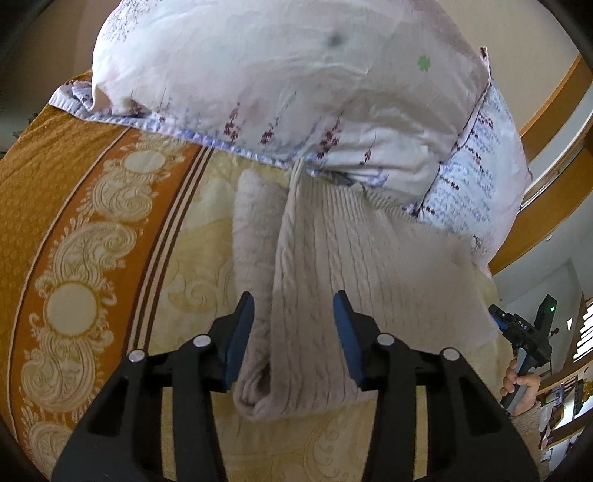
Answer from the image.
Query: Say which is more distant from the camera: the surface at [328, 416] or the surface at [195, 79].
Result: the surface at [195, 79]
Query: What is the depth value of the surface at [217, 70]? No need to be exact.
Result: approximately 145 millimetres
Query: Is the surface at [320, 51] further away from the camera than the surface at [411, 132]?
Result: no
Query: What's the depth of the surface at [347, 80] in this frame? No need to be exact.
Result: approximately 171 millimetres
Query: Estimate the real-world distance between the surface at [328, 416] and the surface at [217, 70]. No need to be exact.
Result: approximately 287 millimetres
Query: If I'm looking through this camera, how far away is the surface at [176, 356]? No need to be exact.
Result: approximately 65 millimetres
